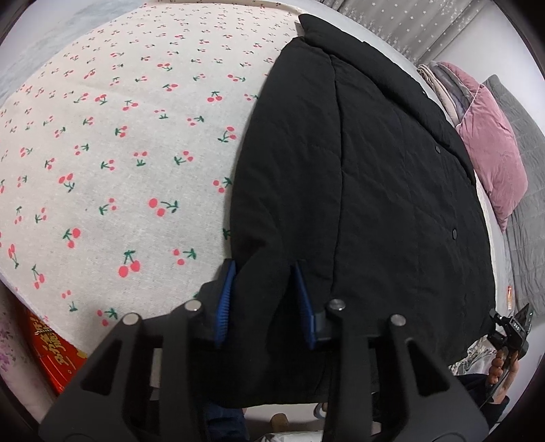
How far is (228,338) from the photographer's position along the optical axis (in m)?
0.092

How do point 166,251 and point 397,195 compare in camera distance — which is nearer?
point 166,251

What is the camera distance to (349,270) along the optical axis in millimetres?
141

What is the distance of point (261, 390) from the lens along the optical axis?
0.086m

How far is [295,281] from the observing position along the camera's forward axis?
110 millimetres

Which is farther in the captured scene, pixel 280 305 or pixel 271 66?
pixel 271 66

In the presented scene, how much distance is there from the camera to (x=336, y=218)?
147 millimetres

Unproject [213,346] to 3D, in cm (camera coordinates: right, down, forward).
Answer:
(-1.8, 4.8, 6.4)

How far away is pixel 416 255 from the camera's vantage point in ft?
0.552

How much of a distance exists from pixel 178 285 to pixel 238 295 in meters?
0.041

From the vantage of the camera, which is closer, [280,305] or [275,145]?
[280,305]

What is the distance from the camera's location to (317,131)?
16.7 cm

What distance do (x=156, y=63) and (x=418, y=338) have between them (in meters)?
0.300

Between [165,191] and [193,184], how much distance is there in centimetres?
2.1

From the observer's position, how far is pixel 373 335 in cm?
6.1

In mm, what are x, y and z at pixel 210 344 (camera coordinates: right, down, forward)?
(-19, 47, 64)

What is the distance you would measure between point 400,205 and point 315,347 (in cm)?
17.5
